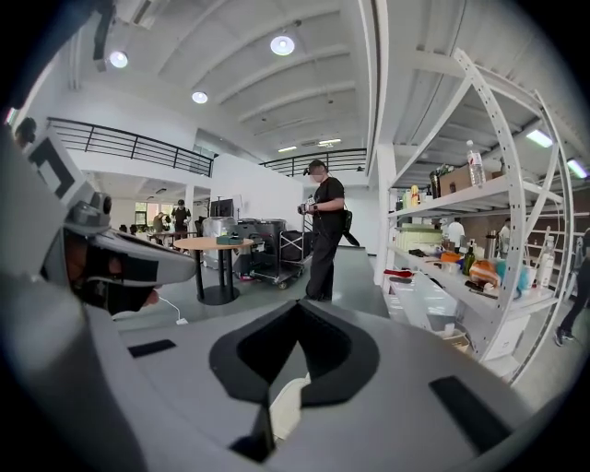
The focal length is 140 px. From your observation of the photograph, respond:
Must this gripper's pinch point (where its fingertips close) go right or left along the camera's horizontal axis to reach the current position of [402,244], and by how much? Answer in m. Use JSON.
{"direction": "right", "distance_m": 1.063}

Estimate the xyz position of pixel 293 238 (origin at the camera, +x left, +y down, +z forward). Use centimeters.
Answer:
(4.7, 12.0, 271.2)

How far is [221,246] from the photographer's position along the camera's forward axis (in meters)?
1.271

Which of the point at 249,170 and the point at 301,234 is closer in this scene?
the point at 301,234

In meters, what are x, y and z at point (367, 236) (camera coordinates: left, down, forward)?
(-2.748, 0.165, 5.020)

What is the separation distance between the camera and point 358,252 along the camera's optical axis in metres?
4.645

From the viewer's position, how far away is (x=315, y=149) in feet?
22.146

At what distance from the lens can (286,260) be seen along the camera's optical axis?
279.3cm

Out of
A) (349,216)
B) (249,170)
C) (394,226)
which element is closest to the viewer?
(349,216)

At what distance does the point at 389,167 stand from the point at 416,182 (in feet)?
1.849

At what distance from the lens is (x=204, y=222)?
8.540 feet

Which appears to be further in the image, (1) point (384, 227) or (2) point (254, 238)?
(2) point (254, 238)

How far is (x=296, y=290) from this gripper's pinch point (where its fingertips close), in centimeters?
200.2

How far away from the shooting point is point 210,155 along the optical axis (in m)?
5.699

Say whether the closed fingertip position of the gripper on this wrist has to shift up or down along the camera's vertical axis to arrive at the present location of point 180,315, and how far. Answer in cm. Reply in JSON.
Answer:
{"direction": "down", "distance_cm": 83.5}

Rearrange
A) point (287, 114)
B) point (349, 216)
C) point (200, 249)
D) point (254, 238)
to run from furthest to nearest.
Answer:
point (287, 114) → point (254, 238) → point (349, 216) → point (200, 249)

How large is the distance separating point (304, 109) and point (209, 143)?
4617 millimetres

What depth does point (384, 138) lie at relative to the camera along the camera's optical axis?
1650mm

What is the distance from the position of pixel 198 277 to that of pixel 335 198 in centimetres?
185.9

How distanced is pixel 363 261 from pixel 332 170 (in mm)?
3084

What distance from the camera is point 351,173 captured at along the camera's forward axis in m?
4.014

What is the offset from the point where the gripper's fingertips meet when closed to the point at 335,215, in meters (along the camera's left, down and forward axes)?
(-0.420, -0.232, 1.329)

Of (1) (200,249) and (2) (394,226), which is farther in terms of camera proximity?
(2) (394,226)

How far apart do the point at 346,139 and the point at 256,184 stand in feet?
17.216

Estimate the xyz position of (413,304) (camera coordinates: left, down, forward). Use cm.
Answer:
(-103.0, 63.7, 92.4)

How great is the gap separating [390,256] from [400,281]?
0.540 m

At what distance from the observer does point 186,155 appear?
4095mm
